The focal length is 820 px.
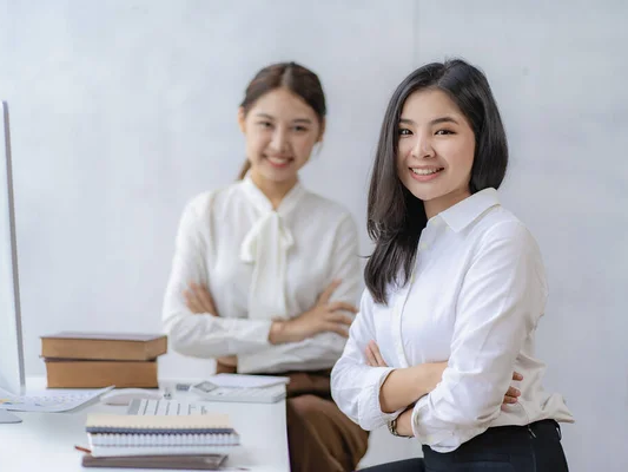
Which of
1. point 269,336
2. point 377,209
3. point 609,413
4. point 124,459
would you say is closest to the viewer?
point 124,459

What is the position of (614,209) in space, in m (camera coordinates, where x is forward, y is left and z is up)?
(3.37, -1.23, 0.11)

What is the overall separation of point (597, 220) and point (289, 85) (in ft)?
4.76

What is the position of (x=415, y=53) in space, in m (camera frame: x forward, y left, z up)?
(3.66, -0.45, 0.81)

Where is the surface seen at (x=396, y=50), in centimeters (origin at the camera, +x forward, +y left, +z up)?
(368, -37, 83)

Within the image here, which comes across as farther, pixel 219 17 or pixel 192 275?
pixel 219 17

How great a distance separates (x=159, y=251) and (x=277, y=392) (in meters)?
1.81

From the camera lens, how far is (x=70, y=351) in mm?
2244

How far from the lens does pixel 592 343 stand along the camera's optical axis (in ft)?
11.2

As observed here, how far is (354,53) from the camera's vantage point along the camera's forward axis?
3706 mm

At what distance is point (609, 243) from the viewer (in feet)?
11.1

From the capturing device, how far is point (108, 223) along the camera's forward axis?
383cm

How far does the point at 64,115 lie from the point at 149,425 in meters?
2.72

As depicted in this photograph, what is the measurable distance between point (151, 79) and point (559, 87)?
1807 millimetres

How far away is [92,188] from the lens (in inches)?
151

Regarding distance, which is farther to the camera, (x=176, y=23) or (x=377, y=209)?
(x=176, y=23)

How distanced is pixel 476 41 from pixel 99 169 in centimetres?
180

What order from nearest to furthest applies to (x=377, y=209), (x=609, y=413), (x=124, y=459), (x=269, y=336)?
(x=124, y=459)
(x=377, y=209)
(x=269, y=336)
(x=609, y=413)

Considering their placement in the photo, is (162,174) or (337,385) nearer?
(337,385)

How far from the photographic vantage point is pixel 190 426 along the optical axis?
55.1 inches

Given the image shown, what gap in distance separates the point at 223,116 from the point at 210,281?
1203 millimetres

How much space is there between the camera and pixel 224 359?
273cm

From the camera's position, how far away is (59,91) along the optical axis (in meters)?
3.81
